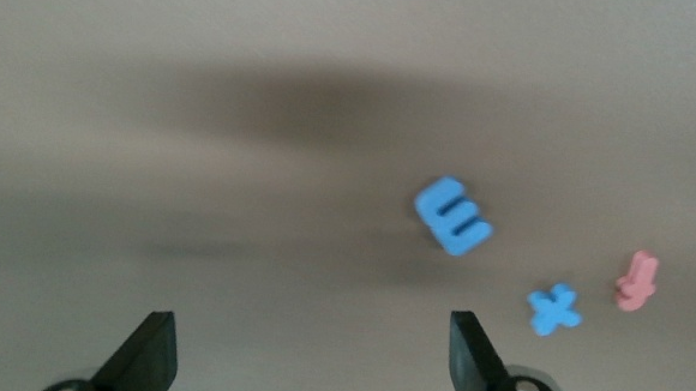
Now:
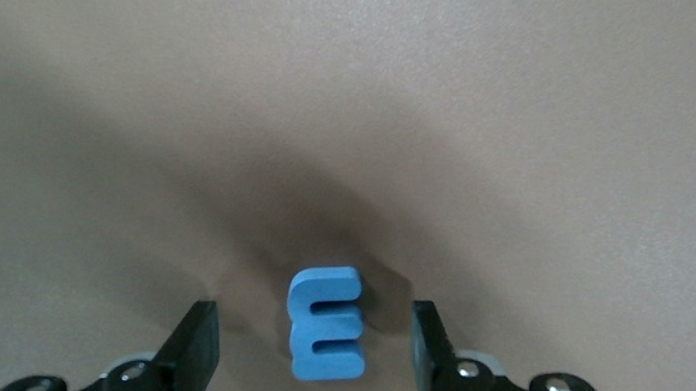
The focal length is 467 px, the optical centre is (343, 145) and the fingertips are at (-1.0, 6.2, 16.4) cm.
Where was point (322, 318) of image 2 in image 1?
[449, 214]
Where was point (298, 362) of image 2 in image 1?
[448, 246]
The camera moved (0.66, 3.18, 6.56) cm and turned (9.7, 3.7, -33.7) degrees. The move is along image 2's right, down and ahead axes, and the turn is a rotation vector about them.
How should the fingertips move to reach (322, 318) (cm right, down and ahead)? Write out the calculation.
Same point in image 1: (449, 214)
Lens distortion: small
With the camera's turn undone = (449, 214) rotated by (-9.7, -3.7, 33.7) degrees = (342, 334)
Disparity in x = 342 - 322 = 20 px
Pixels from centre = 342 - 343 = -1 px
Depth = (focal length · move right - pixels from centre · move ahead) / disparity = (467 · 0.66 - (-1) · 6.56) / 20 = (308.22 - (-6.56)) / 20 = 314.78 / 20 = 15.7 cm
Right of the camera = (x - centre x) · depth / focal length = (322 - 343) · 15.7 / 467 = -0.7 cm
Down from the camera = (y - centre y) · depth / focal length = (318 - 145) · 15.7 / 467 = 5.8 cm
From the fingertips = (right, down, depth) - fingertips = (-0.7, 5.8, 15.7) - (-1.0, 6.2, 16.4) = (0.3, -0.4, -0.7) cm
Would closing now pinch that exact spot? yes
